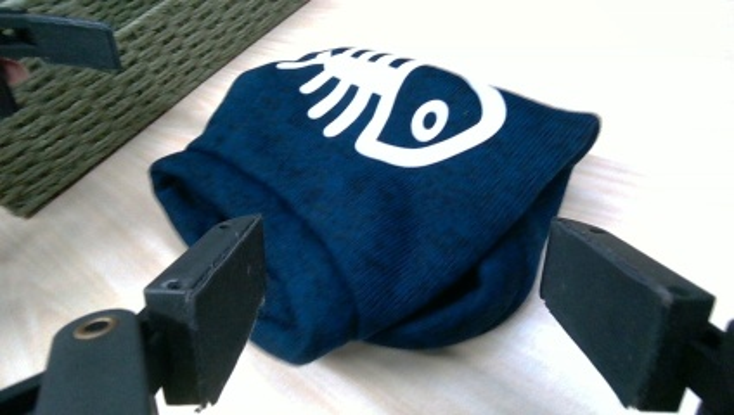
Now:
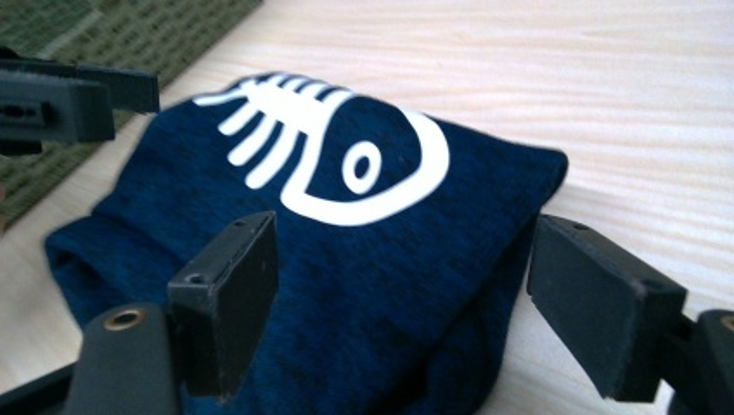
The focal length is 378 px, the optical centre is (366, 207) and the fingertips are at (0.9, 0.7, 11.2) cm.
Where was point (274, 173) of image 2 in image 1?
[349, 125]
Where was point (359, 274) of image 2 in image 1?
[424, 200]
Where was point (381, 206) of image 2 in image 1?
[446, 150]
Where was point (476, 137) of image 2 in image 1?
[528, 102]
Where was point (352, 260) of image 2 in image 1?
[418, 191]
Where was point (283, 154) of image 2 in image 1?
[357, 110]
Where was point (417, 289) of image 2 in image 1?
[476, 207]
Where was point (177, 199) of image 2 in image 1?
[264, 141]
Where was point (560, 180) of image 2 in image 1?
[594, 135]
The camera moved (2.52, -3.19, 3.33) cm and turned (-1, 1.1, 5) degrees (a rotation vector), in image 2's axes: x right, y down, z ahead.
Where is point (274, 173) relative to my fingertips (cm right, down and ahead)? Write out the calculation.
Same point in image 1: (349, 125)
Lens distortion: small
With the camera's turn undone = (349, 125) rotated by (1, -1.1, -5) degrees = (334, 120)
Parallax in x = 334 - 274 = 60 px
Pixels from centre = 334 - 366 = -32 px
Depth = (focal length * move right - pixels from centre * move ahead) / parallax = (378 * 2.52 - (-32) * 3.33) / 60 = (952.56 - (-106.56)) / 60 = 1059.12 / 60 = 17.7 cm
Right of the camera = (x - centre x) * depth / focal length = (274 - 366) * 17.7 / 378 = -4.3 cm
Down from the camera = (y - centre y) * depth / focal length = (173 - 207) * 17.7 / 378 = -1.6 cm
From the fingertips = (right, down, depth) - fingertips = (-4.3, -1.6, 17.7) - (0.9, 0.7, 11.2) = (-5.2, -2.3, 6.5) cm
Would the fingertips close on that exact spot? no
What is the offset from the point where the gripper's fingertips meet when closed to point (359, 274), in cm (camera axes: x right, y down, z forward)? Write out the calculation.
Same point in image 1: (424, 200)
Lens distortion: small
With the camera's turn undone = (424, 200) rotated by (1, -1.1, -5) degrees = (416, 189)
Parallax in y = 189 - 274 = -85 px
Pixels from centre = 189 - 207 = -18 px
Depth = (focal length * move down - pixels from centre * move ahead) / parallax = (378 * (-3.19) - (-18) * 3.33) / (-85) = (-1205.82 - (-59.94)) / (-85) = -1145.88 / (-85) = 13.5 cm
Right of the camera = (x - centre x) * depth / focal length = (359 - 366) * 13.5 / 378 = -0.2 cm
Down from the camera = (y - centre y) * depth / focal length = (274 - 207) * 13.5 / 378 = 2.4 cm
From the fingertips = (right, down, depth) - fingertips = (-0.2, 2.4, 13.5) - (0.9, 0.7, 11.2) = (-1.1, 1.7, 2.3) cm
Would the fingertips close on that exact spot? no
